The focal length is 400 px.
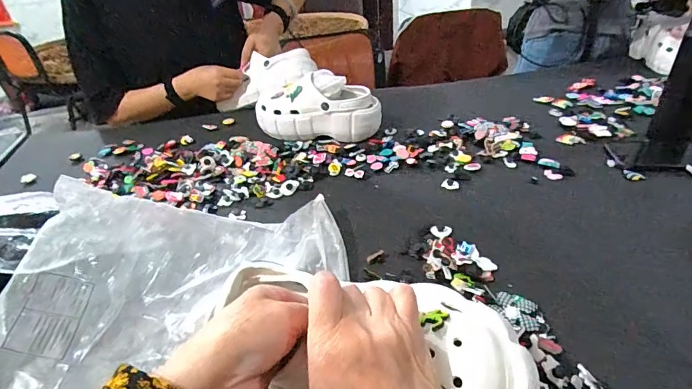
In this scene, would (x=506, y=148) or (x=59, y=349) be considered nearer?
(x=59, y=349)

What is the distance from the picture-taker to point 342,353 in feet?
0.750

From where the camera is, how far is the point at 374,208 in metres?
0.613

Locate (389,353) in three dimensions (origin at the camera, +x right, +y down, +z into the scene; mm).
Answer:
(26, 93, 235)

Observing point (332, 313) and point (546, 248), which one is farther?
point (546, 248)

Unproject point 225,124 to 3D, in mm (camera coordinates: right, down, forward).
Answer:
(-269, -156, 905)

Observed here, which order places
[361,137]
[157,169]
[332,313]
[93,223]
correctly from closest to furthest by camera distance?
[332,313], [93,223], [157,169], [361,137]

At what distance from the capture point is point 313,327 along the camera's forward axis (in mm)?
242

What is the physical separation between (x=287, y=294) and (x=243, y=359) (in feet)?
0.209

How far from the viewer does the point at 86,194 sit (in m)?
0.482

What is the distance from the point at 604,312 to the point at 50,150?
3.684 ft

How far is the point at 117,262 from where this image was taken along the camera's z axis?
1.540 ft

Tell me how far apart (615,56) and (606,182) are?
71.2 centimetres

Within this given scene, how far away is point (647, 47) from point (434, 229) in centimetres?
97.4

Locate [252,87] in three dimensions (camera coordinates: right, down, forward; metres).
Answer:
(-0.223, -0.253, 0.962)

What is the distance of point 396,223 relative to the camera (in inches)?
22.98

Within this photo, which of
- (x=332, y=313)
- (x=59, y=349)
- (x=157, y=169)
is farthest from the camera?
(x=157, y=169)

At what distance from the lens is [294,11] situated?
1.045 m

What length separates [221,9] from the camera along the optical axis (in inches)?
39.99

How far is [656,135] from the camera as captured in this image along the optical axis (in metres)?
0.713

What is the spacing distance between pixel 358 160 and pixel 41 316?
19.35 inches

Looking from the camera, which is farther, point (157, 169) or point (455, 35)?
point (455, 35)

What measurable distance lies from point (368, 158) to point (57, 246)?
0.470 m
